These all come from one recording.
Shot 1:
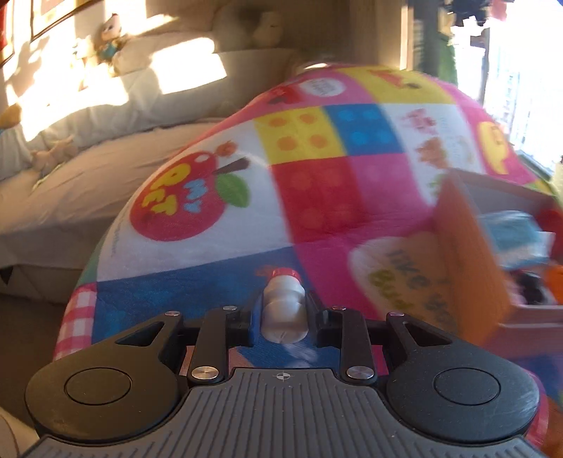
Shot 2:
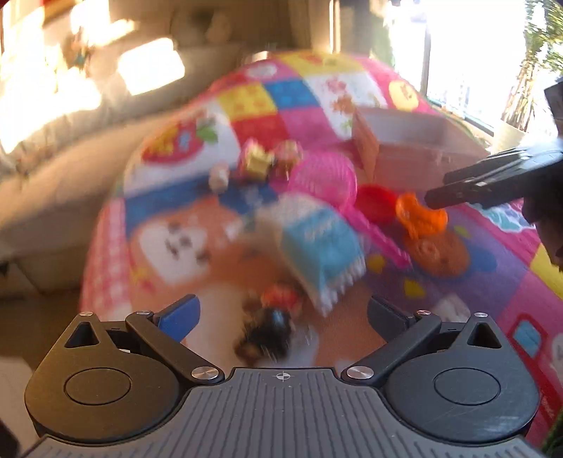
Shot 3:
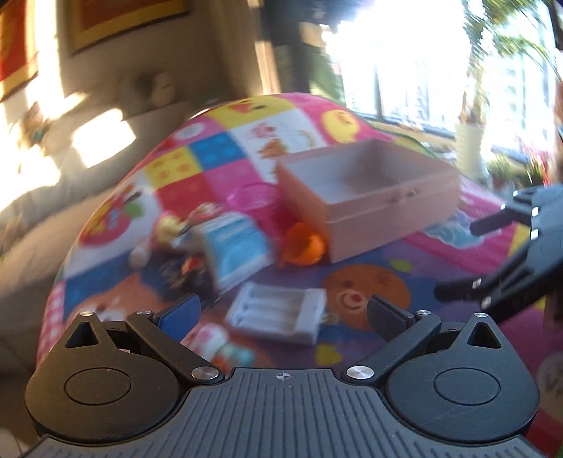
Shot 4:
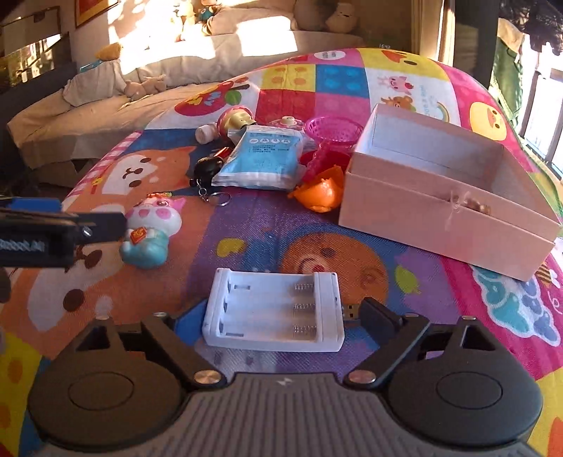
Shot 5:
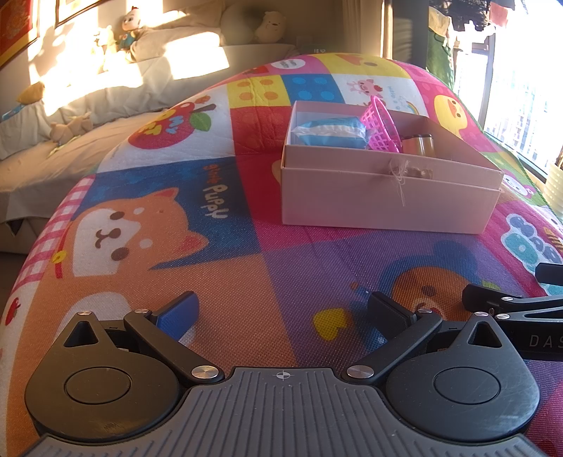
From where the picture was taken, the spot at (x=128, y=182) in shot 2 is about thirty-five centimetres away.
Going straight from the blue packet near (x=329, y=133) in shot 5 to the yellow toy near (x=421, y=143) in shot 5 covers eleven centimetres.
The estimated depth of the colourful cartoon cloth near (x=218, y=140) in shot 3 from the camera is fifty-two centimetres.
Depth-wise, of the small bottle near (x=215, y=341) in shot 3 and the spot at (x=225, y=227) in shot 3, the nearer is the small bottle near (x=215, y=341) in shot 3.
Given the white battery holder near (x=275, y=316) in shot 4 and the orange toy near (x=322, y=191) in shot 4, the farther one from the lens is the orange toy.
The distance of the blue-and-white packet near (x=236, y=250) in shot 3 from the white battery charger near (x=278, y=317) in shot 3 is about eight centimetres.
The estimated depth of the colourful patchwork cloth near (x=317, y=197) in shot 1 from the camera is twenty-eight centimetres.
